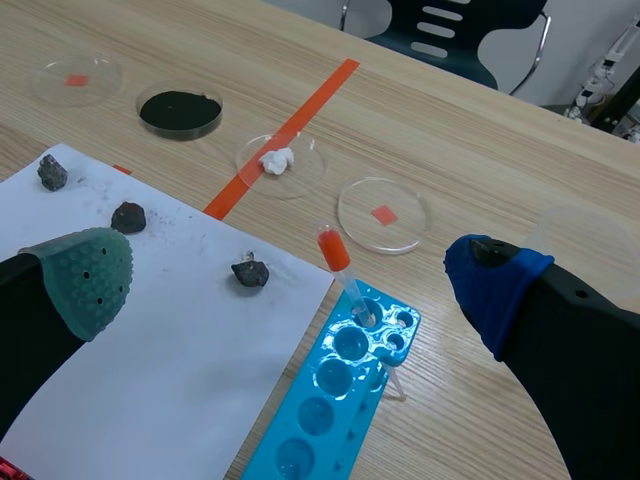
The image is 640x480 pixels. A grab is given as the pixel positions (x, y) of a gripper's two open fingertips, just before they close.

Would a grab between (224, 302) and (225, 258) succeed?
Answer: No

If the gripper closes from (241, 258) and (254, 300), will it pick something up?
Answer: Yes

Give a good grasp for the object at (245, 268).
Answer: [[246, 257], [255, 301]]

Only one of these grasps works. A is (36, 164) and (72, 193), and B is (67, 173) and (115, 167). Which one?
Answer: A

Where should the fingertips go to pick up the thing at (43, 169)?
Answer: [[29, 182], [80, 174]]

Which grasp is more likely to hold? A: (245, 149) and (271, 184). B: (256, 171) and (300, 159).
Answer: B

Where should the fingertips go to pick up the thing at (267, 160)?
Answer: [[243, 170], [309, 158]]

